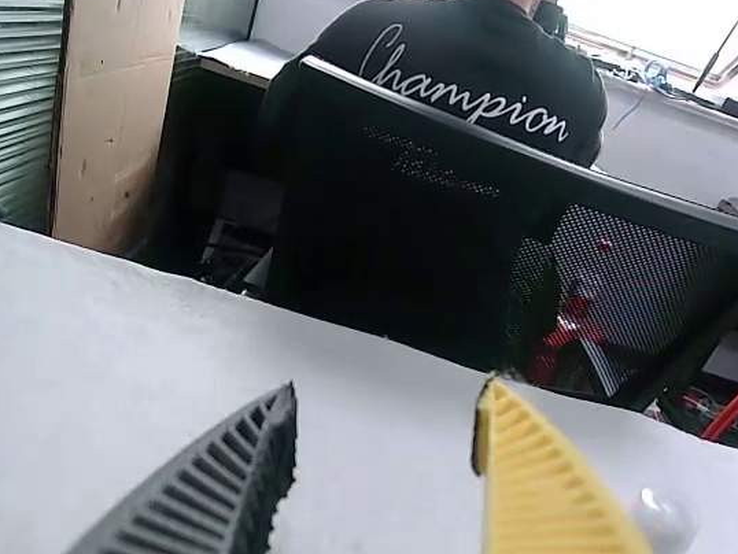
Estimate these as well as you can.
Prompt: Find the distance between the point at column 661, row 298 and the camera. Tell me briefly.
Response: From the viewpoint of this photo, the point at column 661, row 298 is 22.1 inches away.

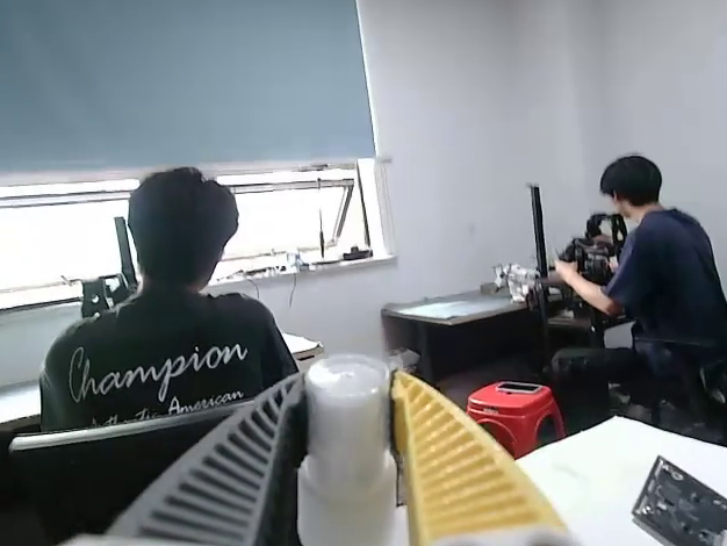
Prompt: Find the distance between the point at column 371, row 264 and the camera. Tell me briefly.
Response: From the viewpoint of this photo, the point at column 371, row 264 is 97.3 inches away.

